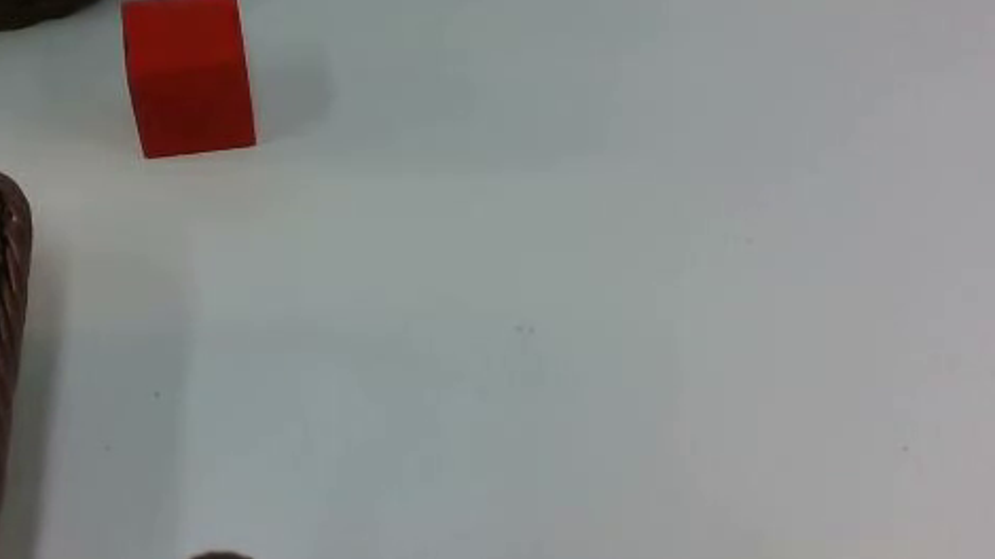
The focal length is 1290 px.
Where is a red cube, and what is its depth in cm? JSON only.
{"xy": [189, 70], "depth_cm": 52.3}
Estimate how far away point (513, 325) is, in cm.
48.9
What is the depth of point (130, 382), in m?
0.48
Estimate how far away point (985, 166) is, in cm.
52.9
